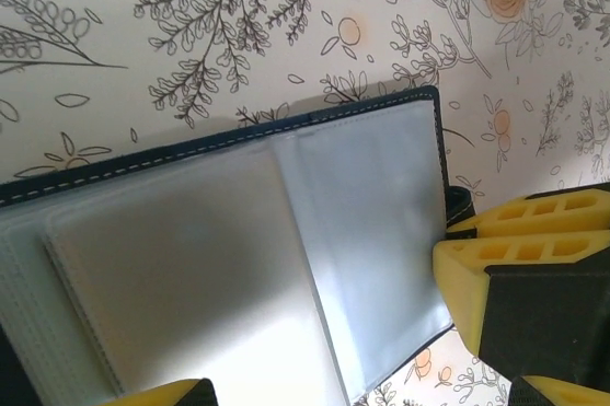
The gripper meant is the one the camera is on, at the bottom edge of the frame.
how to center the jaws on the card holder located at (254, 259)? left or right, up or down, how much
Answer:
left by 3.0 centimeters, up by 1.5 centimeters
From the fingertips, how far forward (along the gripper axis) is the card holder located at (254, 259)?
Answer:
3.6 centimeters
